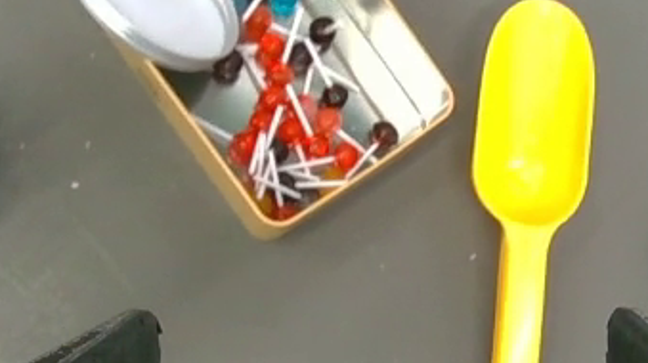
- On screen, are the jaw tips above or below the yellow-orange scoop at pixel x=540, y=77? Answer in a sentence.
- The jaw tips appear below the yellow-orange scoop at pixel x=540, y=77 in the photo.
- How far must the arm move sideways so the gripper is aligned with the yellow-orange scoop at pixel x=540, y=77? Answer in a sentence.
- The TCP must translate sideways to align with the yellow-orange scoop, by 7.6 centimeters to the right.
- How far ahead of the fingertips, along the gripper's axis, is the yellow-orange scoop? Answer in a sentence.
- Along the gripper's pointing direction, the yellow-orange scoop lies ahead of the fingertips by 22.8 centimeters.
